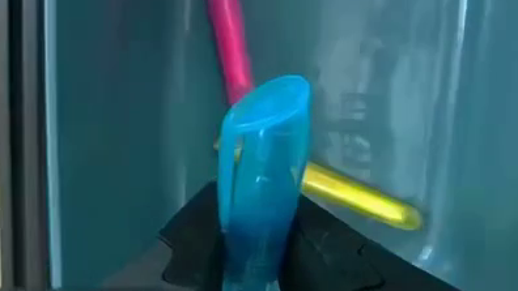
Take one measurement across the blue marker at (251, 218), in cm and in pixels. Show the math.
Real span ≈ 1.3 cm
Edge pixels: (220, 217), (290, 220)
Span in the image = √((290 − 220)² + (220 − 217)²) = 70 px
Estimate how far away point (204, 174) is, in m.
0.182
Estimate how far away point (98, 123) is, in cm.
12.9
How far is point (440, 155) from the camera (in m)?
0.171
